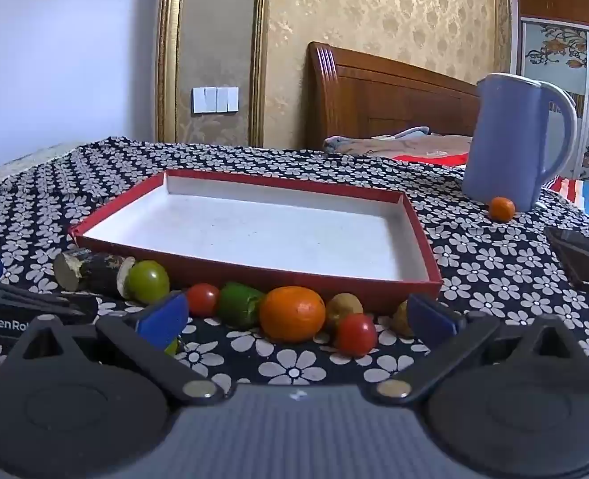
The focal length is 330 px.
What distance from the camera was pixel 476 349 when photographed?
0.07m

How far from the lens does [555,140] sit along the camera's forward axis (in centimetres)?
249.2

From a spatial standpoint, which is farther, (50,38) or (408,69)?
(408,69)

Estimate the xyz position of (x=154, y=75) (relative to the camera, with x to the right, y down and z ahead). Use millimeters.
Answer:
(-470, -536, 939)

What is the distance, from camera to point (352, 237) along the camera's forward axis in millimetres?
356

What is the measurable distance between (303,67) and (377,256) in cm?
120.9

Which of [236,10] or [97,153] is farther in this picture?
[236,10]

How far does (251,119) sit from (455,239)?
1.03 metres

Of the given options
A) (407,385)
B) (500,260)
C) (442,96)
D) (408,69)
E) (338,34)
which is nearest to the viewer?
(407,385)

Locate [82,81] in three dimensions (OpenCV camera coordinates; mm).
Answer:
(-723, -514, 855)

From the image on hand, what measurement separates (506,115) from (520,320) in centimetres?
38.8

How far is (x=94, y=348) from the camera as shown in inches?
2.90

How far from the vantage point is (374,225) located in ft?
1.25

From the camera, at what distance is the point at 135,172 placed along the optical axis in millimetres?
555

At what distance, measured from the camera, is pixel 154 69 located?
0.95 meters

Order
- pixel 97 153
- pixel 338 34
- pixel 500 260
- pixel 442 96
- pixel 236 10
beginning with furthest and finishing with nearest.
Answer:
pixel 442 96, pixel 338 34, pixel 236 10, pixel 97 153, pixel 500 260

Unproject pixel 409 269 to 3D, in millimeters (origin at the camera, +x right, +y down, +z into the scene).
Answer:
(108, 29, 298)

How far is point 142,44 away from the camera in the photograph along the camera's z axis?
93.0 cm

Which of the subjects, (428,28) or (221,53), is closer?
(221,53)

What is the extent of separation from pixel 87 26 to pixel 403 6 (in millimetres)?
1591

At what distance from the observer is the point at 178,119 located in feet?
3.43

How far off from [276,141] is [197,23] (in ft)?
1.91

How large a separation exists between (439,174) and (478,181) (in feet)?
0.50
